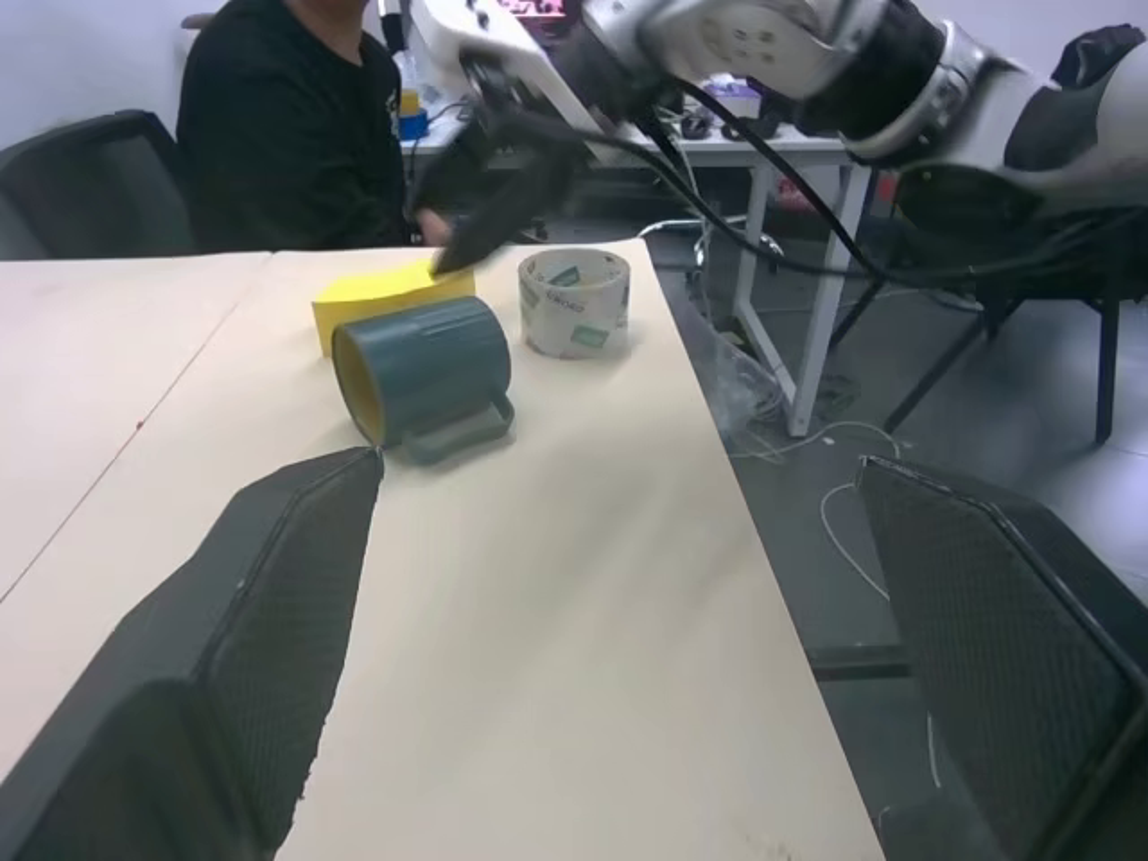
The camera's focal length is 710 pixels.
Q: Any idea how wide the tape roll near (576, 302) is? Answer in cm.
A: 8.7 centimeters
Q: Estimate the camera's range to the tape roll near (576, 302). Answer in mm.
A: 552 millimeters
